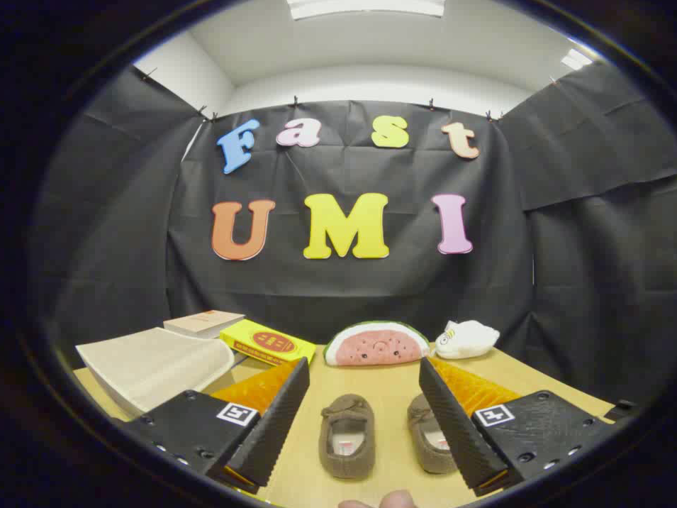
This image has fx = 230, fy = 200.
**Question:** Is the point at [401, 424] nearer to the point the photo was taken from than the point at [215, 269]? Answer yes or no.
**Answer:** yes

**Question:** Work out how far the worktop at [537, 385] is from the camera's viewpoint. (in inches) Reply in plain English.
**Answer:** The worktop at [537, 385] sits 10.8 in from the camera.

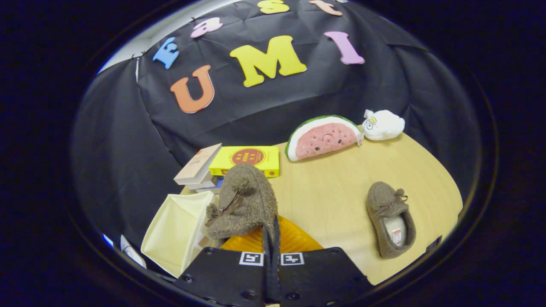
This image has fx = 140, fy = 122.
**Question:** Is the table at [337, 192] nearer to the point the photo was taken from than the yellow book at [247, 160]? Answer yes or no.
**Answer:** yes

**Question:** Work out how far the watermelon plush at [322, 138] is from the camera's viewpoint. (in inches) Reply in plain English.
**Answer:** The watermelon plush at [322, 138] sits 18.7 in from the camera.

